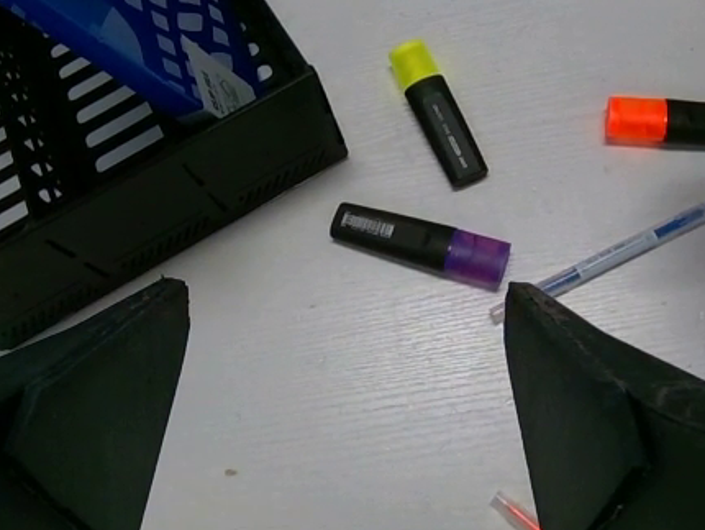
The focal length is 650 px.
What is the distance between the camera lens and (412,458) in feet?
1.139

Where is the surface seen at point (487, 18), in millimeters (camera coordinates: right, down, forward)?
(93, -169, 429)

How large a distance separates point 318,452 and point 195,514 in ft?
0.246

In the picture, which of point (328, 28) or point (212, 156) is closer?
point (212, 156)

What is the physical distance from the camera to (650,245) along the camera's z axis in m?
0.354

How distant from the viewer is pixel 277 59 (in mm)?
436

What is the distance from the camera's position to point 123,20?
30.0 centimetres

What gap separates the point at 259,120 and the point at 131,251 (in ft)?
0.388

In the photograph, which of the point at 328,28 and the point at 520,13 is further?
the point at 328,28

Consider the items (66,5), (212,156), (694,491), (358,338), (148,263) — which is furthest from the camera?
(148,263)

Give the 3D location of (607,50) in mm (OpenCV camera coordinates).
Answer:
(165, -139, 404)

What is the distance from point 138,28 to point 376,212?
16.4cm

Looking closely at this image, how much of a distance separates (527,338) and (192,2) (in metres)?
0.397

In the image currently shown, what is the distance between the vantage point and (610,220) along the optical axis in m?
0.367

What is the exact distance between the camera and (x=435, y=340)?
365 millimetres

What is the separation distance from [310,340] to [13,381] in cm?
29.3

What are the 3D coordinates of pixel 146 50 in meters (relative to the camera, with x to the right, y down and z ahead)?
(-0.099, -0.103, 0.304)

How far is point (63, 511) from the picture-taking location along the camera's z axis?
93mm

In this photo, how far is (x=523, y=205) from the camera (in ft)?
1.248

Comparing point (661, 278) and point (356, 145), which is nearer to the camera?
point (661, 278)

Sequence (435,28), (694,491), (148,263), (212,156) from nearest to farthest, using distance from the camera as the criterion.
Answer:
(694,491), (212,156), (148,263), (435,28)

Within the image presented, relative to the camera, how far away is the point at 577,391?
96 mm

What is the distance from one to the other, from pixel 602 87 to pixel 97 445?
379 millimetres
